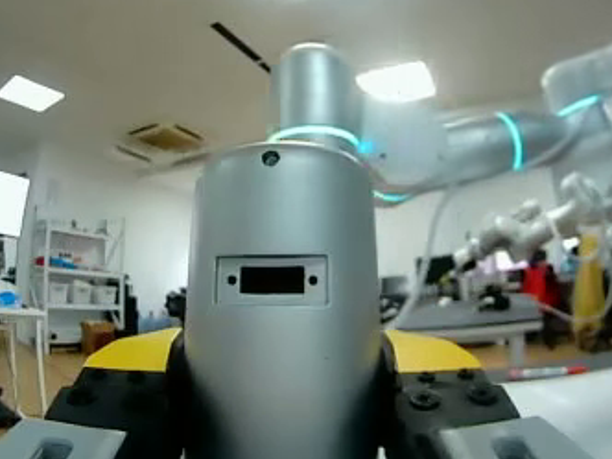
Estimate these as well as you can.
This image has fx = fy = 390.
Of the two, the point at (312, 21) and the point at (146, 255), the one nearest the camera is the point at (312, 21).
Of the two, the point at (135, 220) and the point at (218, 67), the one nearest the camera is the point at (218, 67).
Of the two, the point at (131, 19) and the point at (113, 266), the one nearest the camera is the point at (131, 19).
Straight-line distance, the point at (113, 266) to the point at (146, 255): 0.5m.
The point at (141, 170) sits 5.2m from the camera.
